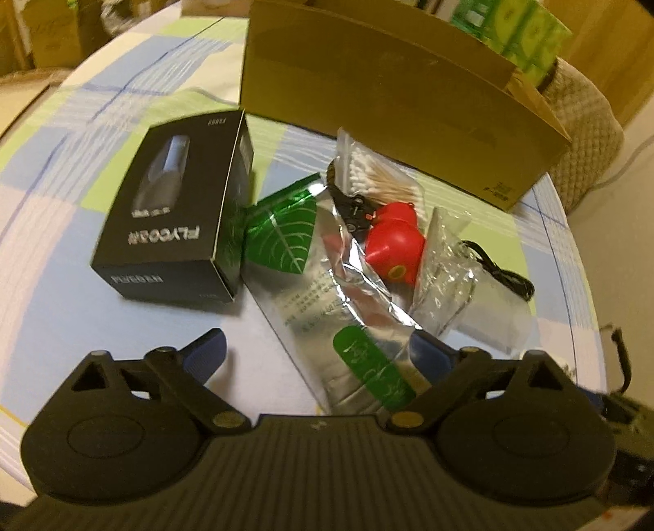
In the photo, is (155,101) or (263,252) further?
(155,101)

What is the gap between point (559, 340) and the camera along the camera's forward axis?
25.0 centimetres

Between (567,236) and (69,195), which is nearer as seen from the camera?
(69,195)

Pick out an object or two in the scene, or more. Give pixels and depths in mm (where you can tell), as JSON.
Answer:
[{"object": "red toy", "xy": [392, 241], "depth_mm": 197}, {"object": "black cable", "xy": [501, 273]}, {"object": "black Flyco box", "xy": [176, 208], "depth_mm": 149}]

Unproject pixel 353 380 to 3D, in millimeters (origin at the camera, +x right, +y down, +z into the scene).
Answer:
(19, 65, 156)

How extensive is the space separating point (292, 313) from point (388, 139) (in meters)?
0.203

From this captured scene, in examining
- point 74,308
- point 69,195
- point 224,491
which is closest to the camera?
point 224,491

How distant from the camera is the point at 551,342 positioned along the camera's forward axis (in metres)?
0.246

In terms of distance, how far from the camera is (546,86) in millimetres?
488

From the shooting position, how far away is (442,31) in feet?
1.033

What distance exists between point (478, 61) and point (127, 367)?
512 millimetres

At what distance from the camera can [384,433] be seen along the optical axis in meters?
0.056

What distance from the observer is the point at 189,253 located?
0.136 meters

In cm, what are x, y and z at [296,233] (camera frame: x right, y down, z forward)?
(-1.4, -1.6, 18.5)

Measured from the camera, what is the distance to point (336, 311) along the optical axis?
6.32 inches

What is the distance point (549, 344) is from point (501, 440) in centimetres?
28.8

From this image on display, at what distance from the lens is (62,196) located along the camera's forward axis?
187 millimetres

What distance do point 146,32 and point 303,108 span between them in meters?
0.365
